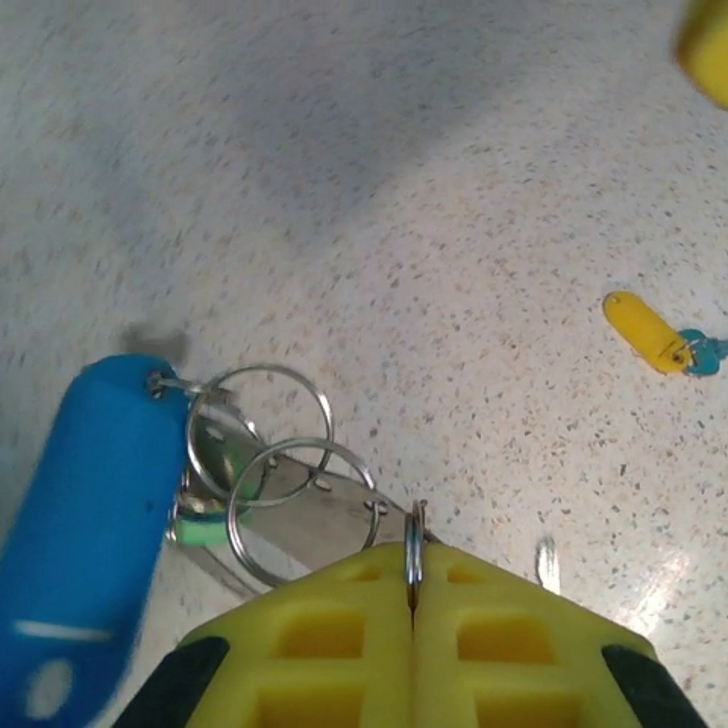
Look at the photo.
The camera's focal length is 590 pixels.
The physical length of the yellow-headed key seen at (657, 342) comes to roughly 5 centimetres.
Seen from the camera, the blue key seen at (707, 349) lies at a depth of 29 centimetres.
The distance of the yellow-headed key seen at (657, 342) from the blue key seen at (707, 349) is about 3 centimetres.
